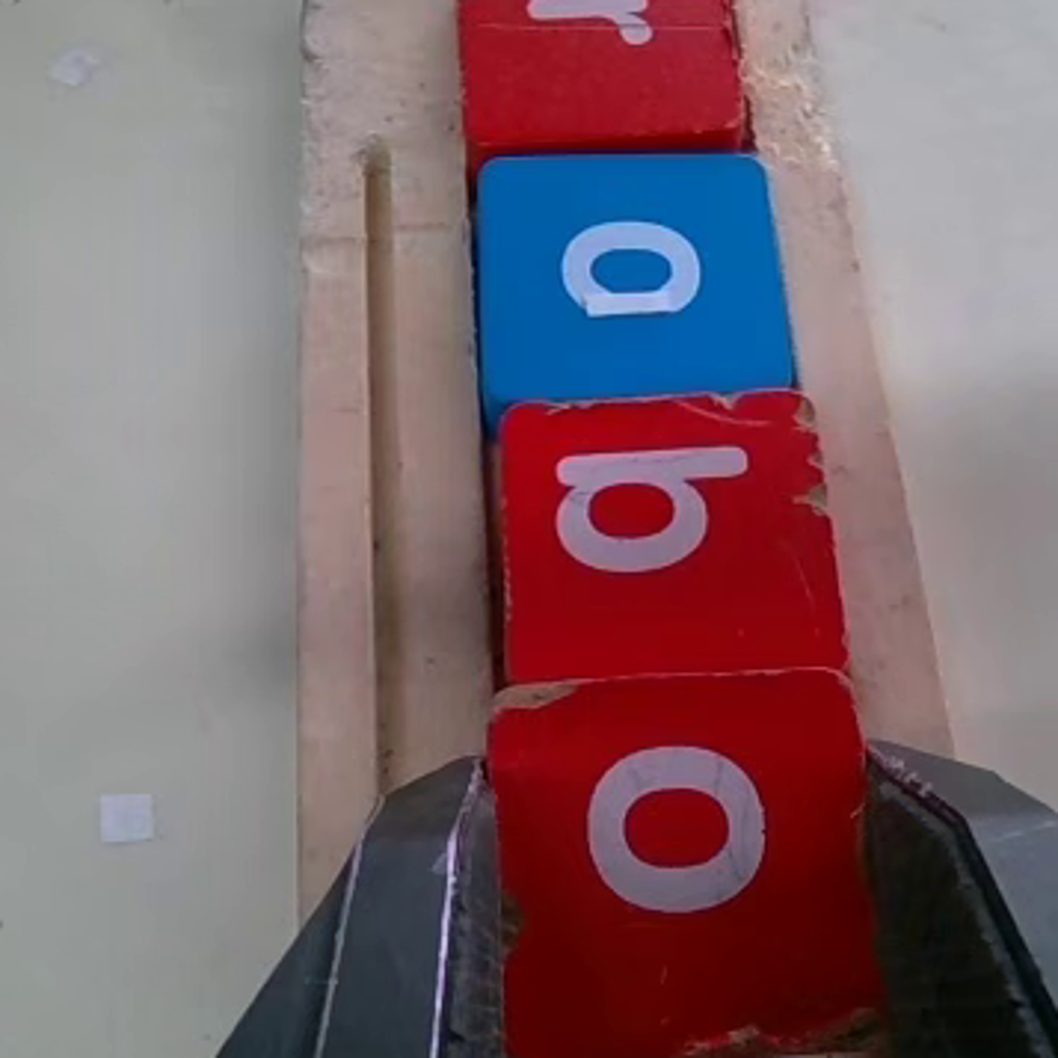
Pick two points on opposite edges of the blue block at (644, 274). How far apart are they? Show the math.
True size ≈ 3.2 cm
Edges: (479, 295), (779, 258)
Size in the image = √((779 - 479)² + (295 - 258)²) = 302 px
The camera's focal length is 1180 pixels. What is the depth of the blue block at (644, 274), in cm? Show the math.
Depth = focal length · true size / size in the image = 1180 · 3.2 / 302 = 12.5 cm
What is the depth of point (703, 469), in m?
0.107
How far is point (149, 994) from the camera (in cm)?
10.9
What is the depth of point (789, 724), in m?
0.096
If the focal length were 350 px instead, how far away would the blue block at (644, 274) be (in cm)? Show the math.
Depth = focal length · true size / size in the image = 350 · 3.2 / 302 = 3.7 cm
